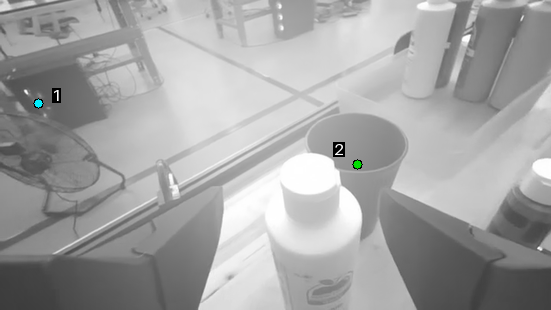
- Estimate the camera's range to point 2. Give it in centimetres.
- Somewhere near 27.8 centimetres.
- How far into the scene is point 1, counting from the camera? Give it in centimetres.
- 211.4 centimetres, roughly.
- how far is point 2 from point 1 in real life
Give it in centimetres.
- 268.4 centimetres or so.
